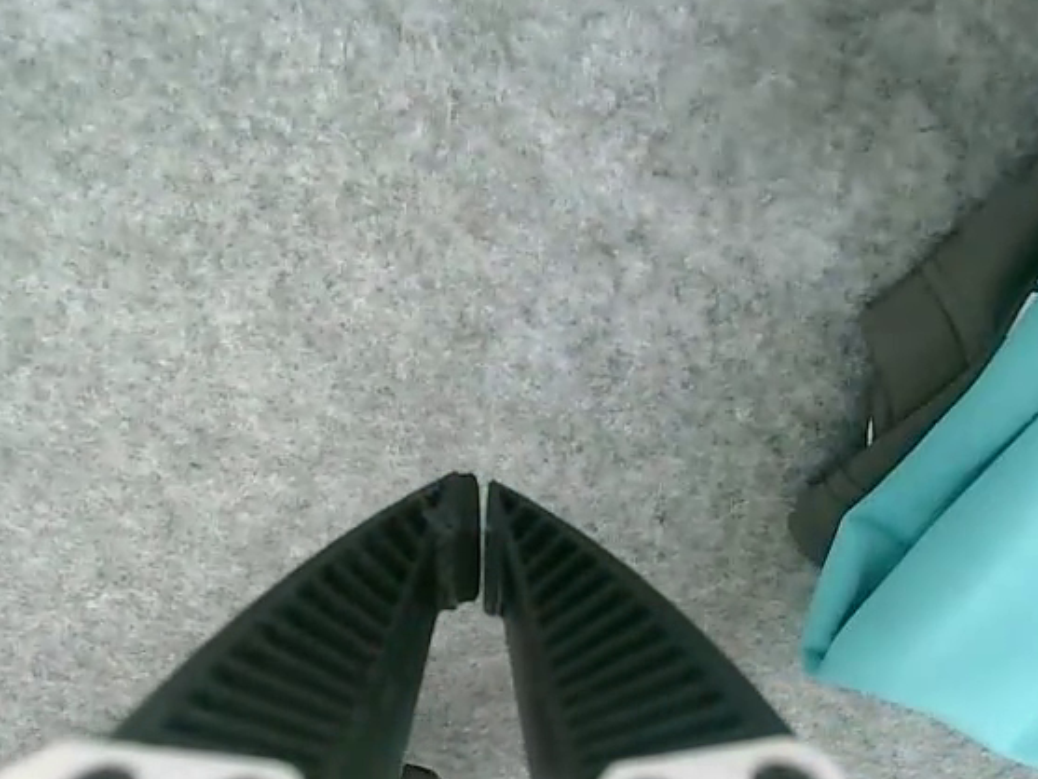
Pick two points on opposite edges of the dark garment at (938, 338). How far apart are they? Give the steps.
Real size ≈ 2.8 cm
Opposite edges: (884, 293), (979, 372)
Apparent size = √((979 − 884)² + (372 − 293)²) = 124 px
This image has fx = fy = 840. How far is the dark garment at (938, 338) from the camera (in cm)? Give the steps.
Distance from the camera = focal length × real size / apparent size = 840 × 2.8 / 124 = 19.0 cm
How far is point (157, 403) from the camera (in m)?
0.226
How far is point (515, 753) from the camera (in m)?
0.269
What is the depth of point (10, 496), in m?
0.238
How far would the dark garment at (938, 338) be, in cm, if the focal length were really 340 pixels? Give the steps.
Distance from the camera = focal length × real size / apparent size = 340 × 2.8 / 124 = 7.7 cm
